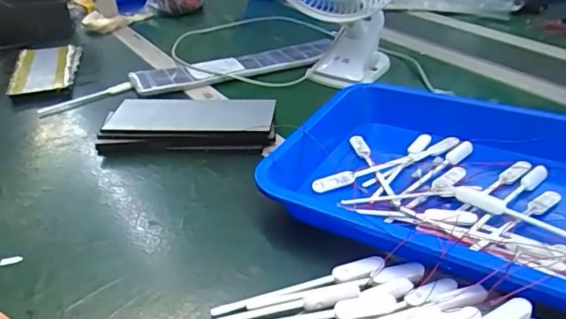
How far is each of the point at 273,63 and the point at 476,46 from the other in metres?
0.377

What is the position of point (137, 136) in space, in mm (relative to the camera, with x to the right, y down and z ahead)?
(-172, -27, 564)

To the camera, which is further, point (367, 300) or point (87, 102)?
point (87, 102)

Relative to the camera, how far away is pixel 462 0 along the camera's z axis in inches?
37.68

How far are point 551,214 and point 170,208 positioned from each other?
0.363 metres

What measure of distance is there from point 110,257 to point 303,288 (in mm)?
176

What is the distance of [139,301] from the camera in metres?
0.387

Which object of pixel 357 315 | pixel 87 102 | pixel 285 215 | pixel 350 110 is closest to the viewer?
pixel 357 315

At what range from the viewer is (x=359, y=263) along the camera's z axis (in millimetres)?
395

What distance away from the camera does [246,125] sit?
1.793 feet

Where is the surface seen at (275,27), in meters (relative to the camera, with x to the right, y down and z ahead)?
(-0.017, -0.274, 0.996)

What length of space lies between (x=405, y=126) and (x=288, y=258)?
26.0 cm

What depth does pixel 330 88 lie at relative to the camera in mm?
711

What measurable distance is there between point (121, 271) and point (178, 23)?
719mm

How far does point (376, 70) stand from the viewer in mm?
739

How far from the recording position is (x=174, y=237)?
1.476 ft

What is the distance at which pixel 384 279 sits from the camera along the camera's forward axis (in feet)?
1.240

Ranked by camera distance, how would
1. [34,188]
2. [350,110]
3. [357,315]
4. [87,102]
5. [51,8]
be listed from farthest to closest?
[51,8]
[87,102]
[350,110]
[34,188]
[357,315]

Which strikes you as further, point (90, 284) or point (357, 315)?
point (90, 284)

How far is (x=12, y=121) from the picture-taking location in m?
0.647

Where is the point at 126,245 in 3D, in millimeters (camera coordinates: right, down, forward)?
(-143, 79, 438)

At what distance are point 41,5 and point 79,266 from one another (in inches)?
25.84
